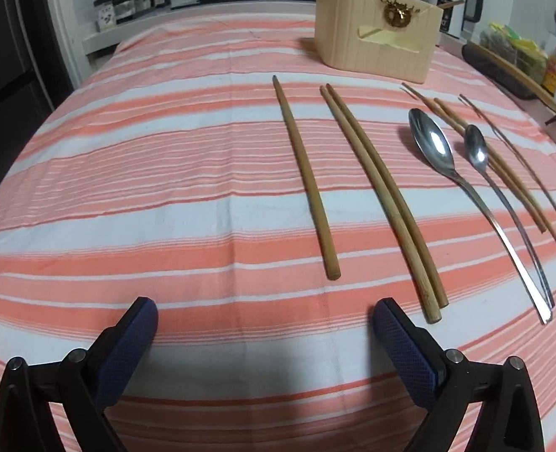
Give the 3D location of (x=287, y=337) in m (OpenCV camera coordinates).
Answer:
(0.004, 0.047, 0.103)

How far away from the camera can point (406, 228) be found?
13.5cm

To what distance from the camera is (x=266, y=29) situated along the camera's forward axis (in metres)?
0.413

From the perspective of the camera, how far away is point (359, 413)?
0.082m

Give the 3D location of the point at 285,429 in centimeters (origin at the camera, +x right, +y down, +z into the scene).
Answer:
(0.4, 8.0, 7.9)

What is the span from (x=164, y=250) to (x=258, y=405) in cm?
8.8

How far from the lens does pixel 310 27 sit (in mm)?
438

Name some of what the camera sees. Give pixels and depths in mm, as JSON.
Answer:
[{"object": "large spoon", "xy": [434, 145], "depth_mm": 168}, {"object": "beige utensil holder", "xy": [375, 40], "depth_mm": 242}, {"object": "smaller spoon", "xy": [476, 148], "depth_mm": 173}, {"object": "single chopstick", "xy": [306, 178], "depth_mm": 156}]

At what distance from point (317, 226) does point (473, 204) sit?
0.127 metres

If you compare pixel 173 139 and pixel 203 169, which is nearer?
pixel 203 169

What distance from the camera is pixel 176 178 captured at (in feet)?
0.512

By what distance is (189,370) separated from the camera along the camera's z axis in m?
0.092

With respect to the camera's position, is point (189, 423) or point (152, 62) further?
point (152, 62)

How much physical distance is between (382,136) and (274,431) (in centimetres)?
20.9

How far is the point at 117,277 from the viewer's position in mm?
114

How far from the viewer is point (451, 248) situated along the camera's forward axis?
0.130 metres

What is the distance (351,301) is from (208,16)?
645 millimetres

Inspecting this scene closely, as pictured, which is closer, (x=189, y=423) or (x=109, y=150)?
(x=189, y=423)
